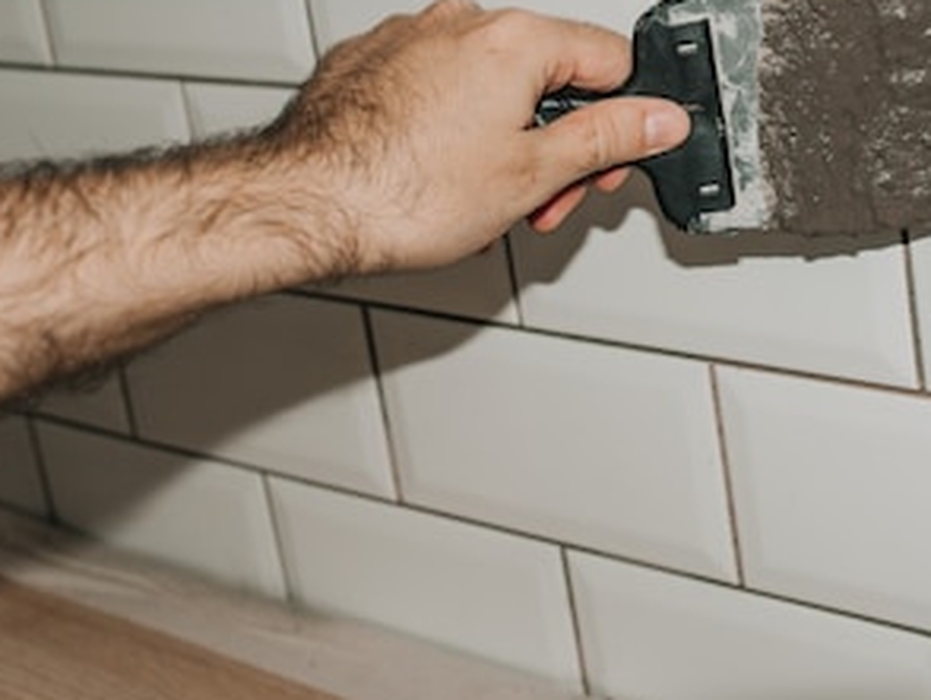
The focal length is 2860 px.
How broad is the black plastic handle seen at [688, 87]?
7.4 cm

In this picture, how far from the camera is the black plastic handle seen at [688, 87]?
95.0 cm

